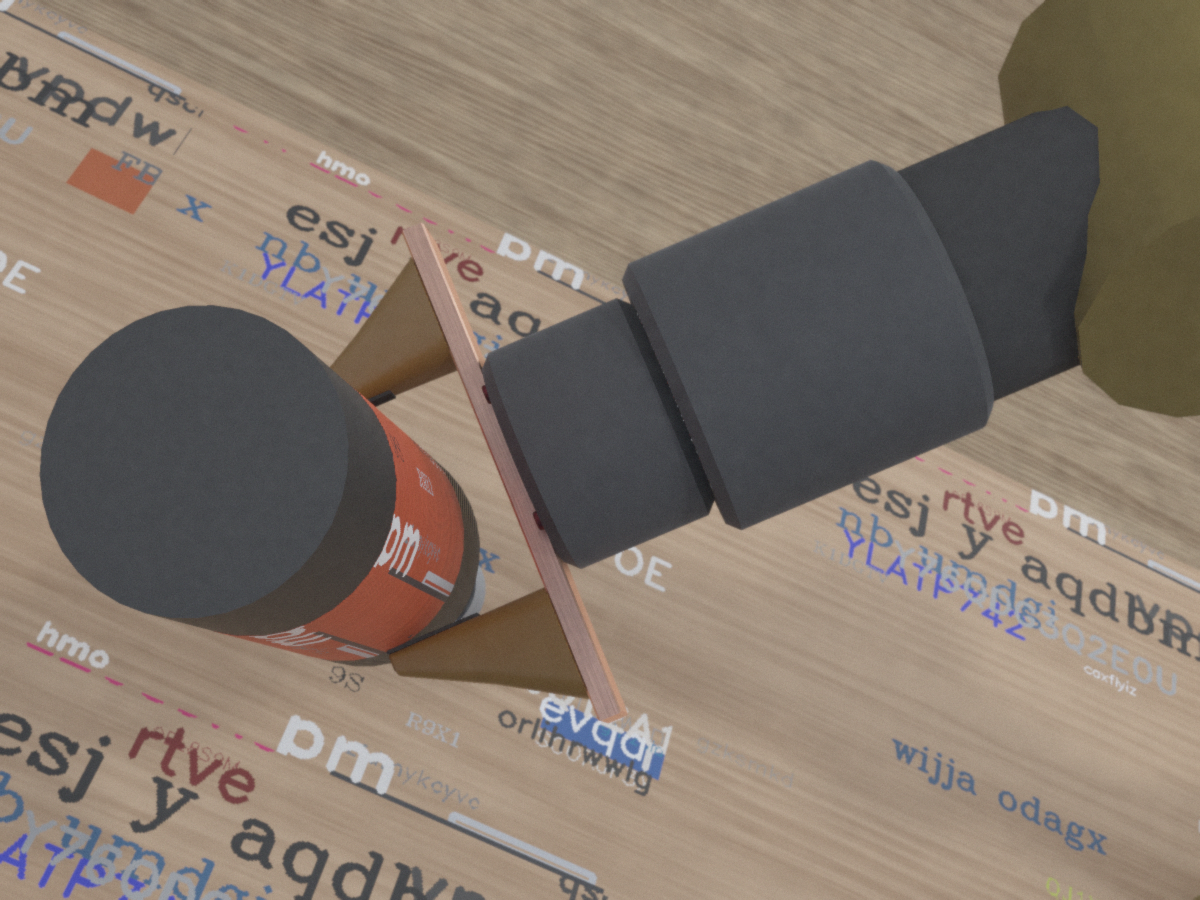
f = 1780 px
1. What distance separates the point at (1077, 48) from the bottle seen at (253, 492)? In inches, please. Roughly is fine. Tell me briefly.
9 inches
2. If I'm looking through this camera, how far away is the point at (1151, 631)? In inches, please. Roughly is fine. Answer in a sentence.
It's about 37 inches away.
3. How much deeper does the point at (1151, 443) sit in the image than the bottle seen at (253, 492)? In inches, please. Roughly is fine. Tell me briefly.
About 82 inches further away.
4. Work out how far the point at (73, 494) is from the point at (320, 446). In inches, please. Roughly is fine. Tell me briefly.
Best guess: 2 inches.
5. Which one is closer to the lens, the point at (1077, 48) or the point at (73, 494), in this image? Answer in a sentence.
The point at (73, 494) is closer.
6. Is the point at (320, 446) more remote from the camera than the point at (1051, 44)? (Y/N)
N.
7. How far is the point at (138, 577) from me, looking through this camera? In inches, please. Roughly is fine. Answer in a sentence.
The camera is 13 inches from the point at (138, 577).
